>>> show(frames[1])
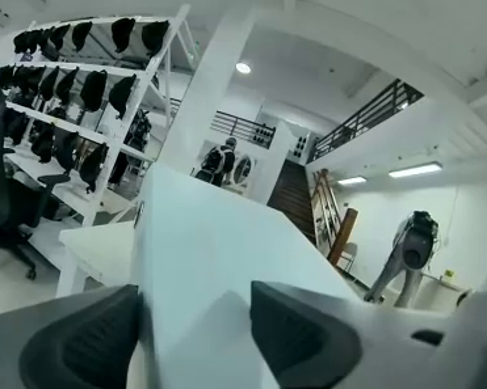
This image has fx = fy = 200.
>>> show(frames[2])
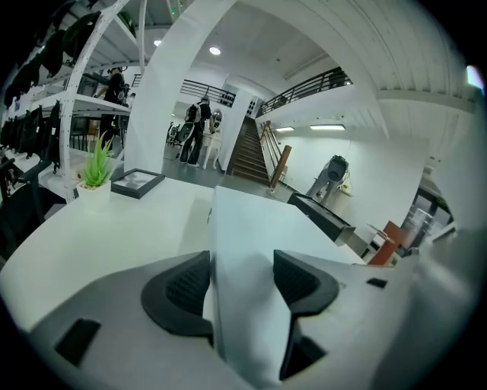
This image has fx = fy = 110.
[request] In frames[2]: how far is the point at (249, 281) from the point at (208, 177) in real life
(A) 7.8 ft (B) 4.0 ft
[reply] A
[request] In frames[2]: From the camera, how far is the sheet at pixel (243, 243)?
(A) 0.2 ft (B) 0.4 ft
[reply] B
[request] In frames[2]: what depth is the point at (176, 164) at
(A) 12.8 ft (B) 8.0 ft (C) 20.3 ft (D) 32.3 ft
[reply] B
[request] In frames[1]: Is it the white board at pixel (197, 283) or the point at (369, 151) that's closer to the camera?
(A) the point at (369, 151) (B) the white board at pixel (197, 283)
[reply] B
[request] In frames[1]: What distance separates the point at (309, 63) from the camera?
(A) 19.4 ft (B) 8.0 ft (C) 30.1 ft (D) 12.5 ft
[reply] A
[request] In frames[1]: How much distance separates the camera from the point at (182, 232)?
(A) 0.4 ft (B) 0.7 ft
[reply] A
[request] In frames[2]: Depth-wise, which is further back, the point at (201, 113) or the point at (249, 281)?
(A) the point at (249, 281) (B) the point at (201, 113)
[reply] B
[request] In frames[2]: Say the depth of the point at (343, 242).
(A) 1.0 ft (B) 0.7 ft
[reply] A
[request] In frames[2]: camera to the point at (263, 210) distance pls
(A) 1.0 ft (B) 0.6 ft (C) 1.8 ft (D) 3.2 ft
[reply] B
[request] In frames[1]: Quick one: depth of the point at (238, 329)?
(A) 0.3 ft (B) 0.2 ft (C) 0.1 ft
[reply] A
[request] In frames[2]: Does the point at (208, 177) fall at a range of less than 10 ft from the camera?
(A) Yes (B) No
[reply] A
